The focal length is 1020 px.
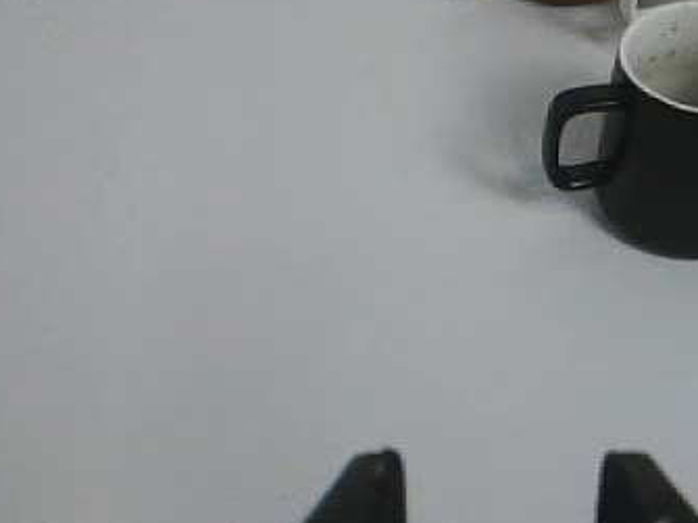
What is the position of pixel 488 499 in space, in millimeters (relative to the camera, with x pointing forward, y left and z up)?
(386, -53, -90)

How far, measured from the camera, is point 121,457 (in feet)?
1.375

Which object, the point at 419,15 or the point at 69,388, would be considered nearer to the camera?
the point at 69,388

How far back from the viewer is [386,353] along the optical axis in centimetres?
43.9

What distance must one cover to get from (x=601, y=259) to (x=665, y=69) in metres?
0.099

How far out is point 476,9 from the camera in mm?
615

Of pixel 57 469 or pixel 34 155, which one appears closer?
pixel 57 469

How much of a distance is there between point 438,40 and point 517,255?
0.589 feet

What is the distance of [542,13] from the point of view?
606mm

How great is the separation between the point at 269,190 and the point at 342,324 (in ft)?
0.321

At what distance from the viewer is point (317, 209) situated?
0.506 meters

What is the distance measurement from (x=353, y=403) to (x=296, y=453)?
0.031 meters

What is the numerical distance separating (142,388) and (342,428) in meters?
0.087

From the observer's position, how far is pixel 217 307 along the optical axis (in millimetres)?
467

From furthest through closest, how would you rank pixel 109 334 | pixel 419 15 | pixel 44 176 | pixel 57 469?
pixel 419 15 → pixel 44 176 → pixel 109 334 → pixel 57 469

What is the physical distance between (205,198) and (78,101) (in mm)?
114

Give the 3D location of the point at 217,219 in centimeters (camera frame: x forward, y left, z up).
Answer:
(50.7, 6.3, 2.0)

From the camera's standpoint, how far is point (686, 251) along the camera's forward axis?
45.3 centimetres

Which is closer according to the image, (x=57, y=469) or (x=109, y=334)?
(x=57, y=469)

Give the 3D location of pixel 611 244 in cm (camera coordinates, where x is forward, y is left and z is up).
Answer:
(46.9, -12.2, 0.8)

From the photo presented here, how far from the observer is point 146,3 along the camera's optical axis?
645 mm

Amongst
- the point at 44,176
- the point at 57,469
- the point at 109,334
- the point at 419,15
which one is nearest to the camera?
the point at 57,469

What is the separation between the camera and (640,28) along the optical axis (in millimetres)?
454
